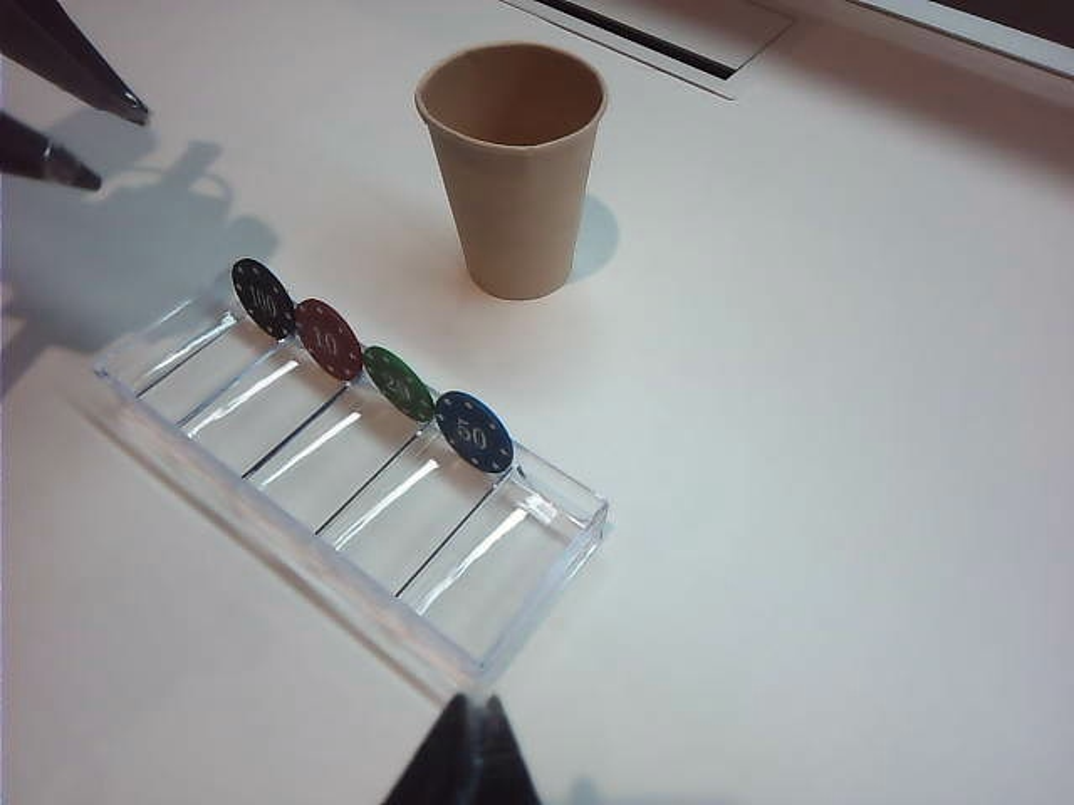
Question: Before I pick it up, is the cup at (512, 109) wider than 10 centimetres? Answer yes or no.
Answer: No

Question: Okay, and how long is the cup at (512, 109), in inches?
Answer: About 4.1 inches, I think.

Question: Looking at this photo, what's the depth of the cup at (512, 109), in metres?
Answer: That's 0.347 metres.

